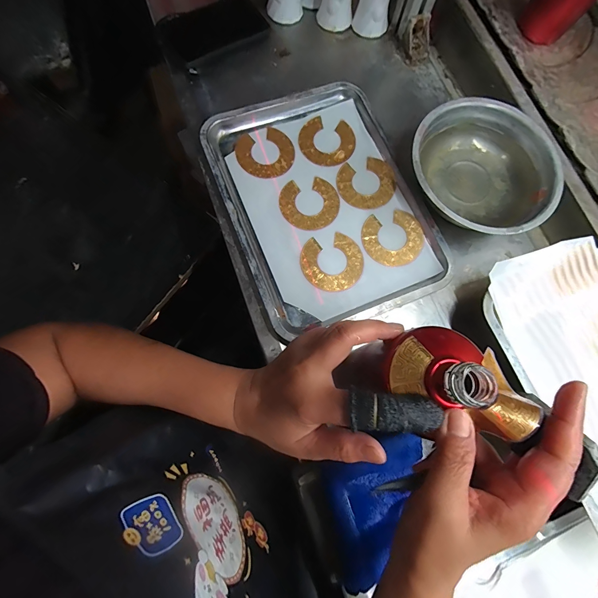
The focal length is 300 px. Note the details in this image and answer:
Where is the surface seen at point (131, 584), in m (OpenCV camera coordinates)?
(-0.094, 0.160, 0.167)

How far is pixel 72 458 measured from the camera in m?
0.201

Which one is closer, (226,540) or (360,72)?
(226,540)

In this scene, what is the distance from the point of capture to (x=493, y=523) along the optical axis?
0.171 meters

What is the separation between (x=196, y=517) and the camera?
23.7cm

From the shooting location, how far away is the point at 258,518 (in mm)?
310

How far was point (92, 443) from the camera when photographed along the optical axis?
0.708 ft

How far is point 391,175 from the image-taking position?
0.433 meters

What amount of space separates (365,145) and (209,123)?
0.228 m

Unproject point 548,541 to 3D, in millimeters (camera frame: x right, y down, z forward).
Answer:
(278, 270, 330)

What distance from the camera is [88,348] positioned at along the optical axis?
0.288 m

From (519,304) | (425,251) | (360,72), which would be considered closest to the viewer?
(519,304)

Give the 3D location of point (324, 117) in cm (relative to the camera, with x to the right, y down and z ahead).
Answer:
(3.8, -27.7, 45.4)

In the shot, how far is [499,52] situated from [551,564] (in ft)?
2.281

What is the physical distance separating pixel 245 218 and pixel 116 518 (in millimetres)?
328

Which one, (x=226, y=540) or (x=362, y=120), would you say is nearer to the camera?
(x=226, y=540)

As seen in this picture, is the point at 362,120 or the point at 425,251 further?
the point at 362,120

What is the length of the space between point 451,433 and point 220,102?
532 millimetres

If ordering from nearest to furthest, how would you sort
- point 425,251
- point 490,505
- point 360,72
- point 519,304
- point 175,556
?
point 490,505, point 175,556, point 519,304, point 425,251, point 360,72

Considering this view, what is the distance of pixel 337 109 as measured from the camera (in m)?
0.453

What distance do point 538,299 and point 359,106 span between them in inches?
14.30

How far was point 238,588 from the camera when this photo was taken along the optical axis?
229 mm

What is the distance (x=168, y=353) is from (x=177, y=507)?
126 mm
